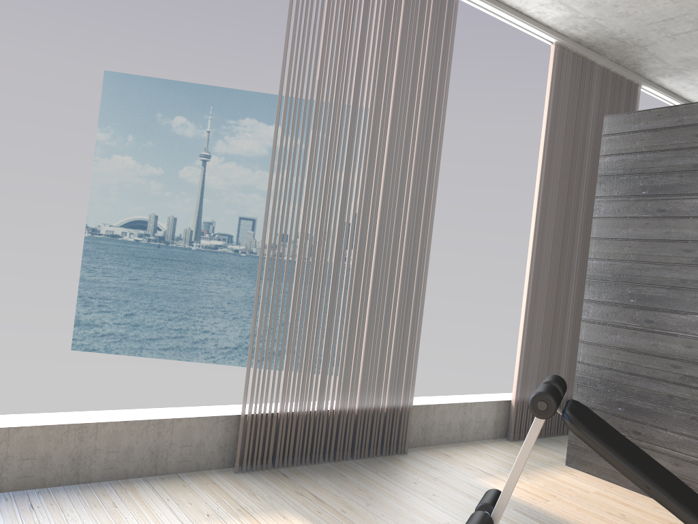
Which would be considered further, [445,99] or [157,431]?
[445,99]

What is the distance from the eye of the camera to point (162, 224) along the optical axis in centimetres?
3190

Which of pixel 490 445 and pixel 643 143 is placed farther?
pixel 490 445

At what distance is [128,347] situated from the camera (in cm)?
3175

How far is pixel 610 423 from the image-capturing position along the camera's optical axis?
347 centimetres

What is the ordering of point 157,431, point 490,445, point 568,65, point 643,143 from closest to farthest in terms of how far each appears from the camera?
point 157,431 → point 643,143 → point 490,445 → point 568,65

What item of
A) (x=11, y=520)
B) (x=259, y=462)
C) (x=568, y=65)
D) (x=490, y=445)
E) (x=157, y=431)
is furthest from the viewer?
(x=568, y=65)

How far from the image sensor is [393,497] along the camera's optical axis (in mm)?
2825

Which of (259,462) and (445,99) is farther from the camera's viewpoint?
(445,99)

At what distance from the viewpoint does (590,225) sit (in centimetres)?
447

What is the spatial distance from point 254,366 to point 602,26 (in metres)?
3.05

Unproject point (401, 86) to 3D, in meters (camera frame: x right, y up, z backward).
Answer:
(0.29, 0.97, -3.34)

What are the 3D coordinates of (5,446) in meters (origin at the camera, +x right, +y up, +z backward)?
(-1.36, -0.73, -2.39)

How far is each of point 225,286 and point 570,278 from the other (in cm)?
2908

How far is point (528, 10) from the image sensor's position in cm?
378

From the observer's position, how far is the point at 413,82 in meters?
3.40

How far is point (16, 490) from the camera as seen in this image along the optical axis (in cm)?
242

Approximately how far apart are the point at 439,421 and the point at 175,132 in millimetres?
30812

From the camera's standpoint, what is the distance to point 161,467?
277cm

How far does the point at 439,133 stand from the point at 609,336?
154 cm

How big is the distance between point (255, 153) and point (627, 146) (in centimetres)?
3003

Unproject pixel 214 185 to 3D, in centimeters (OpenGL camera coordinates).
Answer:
(-717, 408, -3218)

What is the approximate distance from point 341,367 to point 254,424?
21.8 inches
